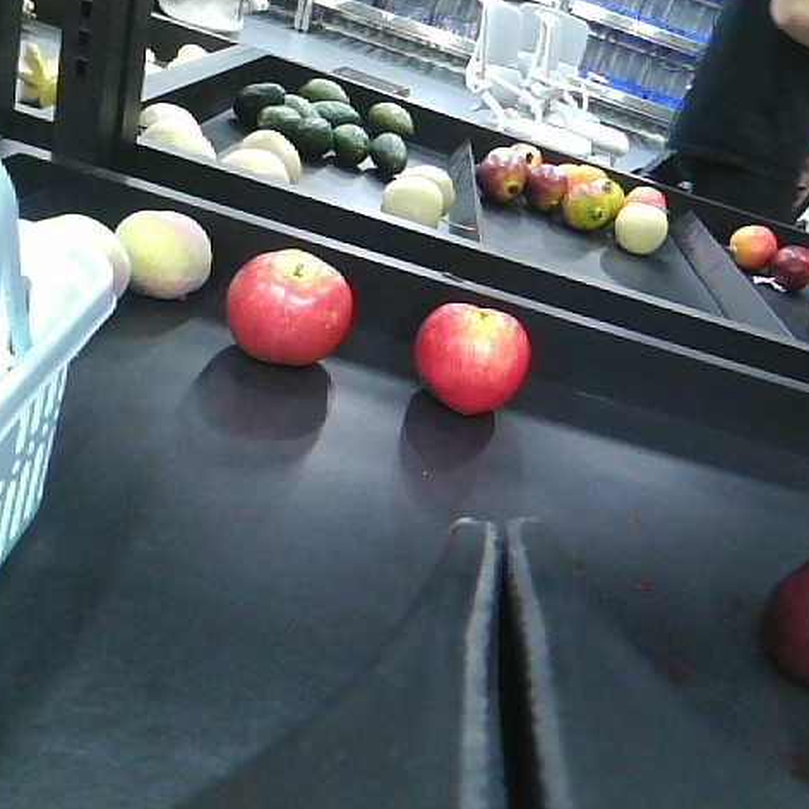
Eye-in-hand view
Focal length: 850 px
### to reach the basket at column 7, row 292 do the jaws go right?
No

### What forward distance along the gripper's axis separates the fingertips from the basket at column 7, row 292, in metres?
About 0.197m

